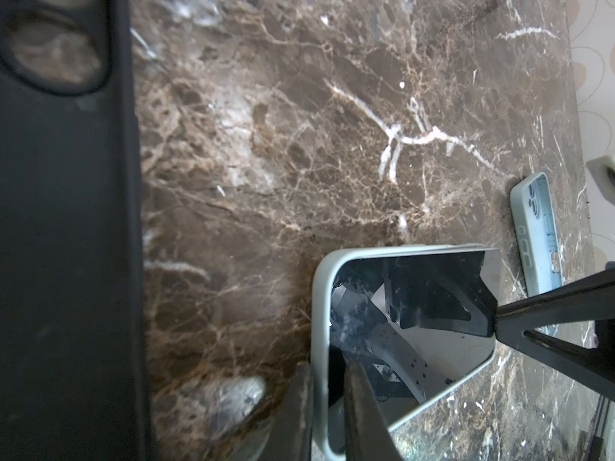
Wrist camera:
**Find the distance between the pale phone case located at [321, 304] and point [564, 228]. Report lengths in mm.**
413 mm

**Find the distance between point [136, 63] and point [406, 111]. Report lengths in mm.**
126 mm

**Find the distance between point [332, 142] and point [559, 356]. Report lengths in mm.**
179 mm

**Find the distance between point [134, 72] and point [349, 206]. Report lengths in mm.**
85 mm

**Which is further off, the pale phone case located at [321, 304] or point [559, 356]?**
Point [559, 356]

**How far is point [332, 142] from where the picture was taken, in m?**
0.11 m

